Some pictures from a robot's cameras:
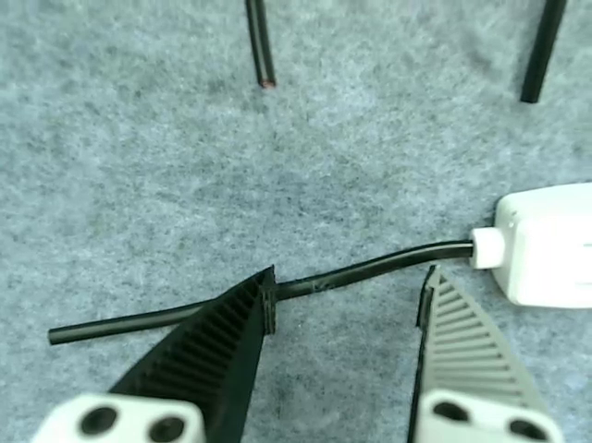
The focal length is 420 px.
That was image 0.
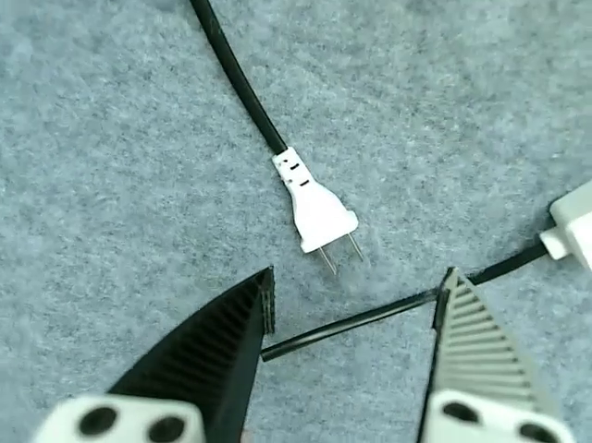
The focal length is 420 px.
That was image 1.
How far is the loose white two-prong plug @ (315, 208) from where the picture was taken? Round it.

17 cm.

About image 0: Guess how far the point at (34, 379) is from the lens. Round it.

15 cm.

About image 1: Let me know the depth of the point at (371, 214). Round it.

18 cm.

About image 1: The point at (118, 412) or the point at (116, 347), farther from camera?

The point at (116, 347).

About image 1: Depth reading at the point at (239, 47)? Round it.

15 cm.

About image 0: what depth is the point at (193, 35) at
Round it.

11 cm.

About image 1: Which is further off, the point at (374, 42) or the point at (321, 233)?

The point at (321, 233).

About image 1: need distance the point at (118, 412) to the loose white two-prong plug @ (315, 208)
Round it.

11 cm.

